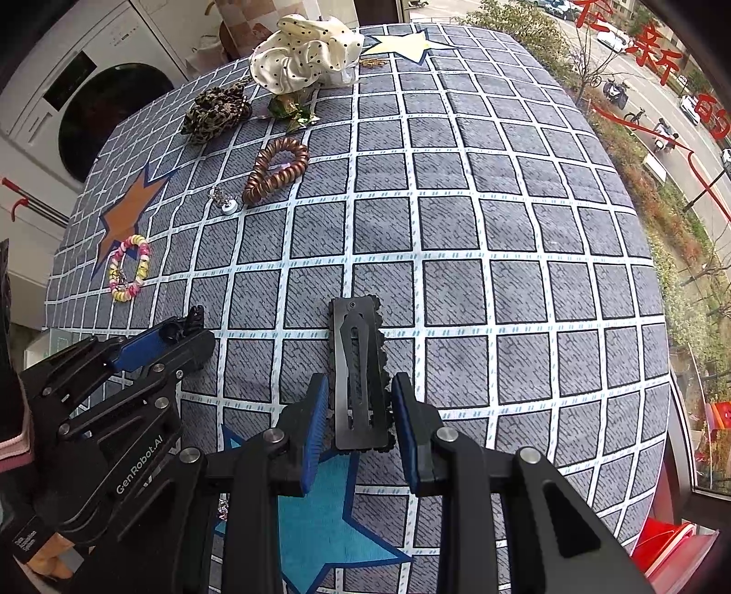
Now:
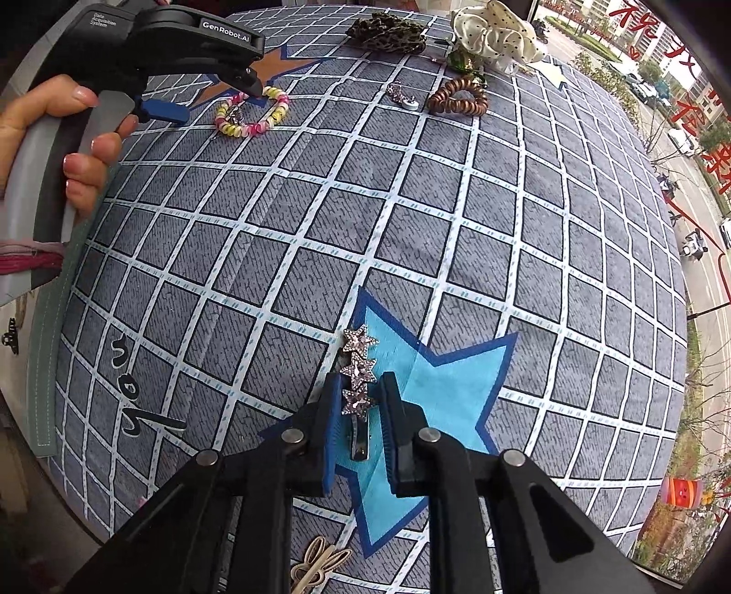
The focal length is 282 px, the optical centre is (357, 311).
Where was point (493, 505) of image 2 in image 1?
on the gripper
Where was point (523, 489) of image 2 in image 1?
on the gripper
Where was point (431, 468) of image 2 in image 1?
on the gripper
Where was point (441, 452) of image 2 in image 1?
on the gripper
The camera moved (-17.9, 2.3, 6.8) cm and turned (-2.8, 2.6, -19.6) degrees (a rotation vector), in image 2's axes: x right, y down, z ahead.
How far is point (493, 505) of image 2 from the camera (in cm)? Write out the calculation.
Same point in image 1: it moves with the camera, so can't triangulate
Depth ≈ 5.9 cm
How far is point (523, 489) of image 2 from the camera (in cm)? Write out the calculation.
Same point in image 1: it moves with the camera, so can't triangulate
Depth ≈ 5.3 cm
